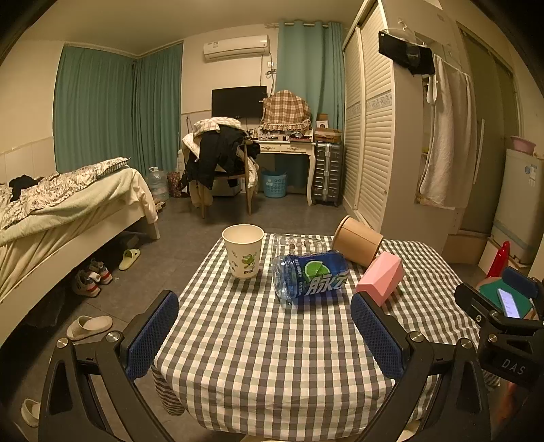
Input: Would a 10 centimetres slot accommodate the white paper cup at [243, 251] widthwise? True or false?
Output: true
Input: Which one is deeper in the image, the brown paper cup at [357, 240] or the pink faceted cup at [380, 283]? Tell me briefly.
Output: The brown paper cup is the farther one.
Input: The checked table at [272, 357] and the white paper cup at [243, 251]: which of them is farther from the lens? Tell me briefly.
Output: The white paper cup is the farther one.
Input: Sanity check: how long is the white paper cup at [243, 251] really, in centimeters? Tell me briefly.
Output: 9.8 centimetres or so.
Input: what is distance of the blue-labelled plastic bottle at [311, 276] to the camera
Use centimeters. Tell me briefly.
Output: It's 28.8 centimetres away.
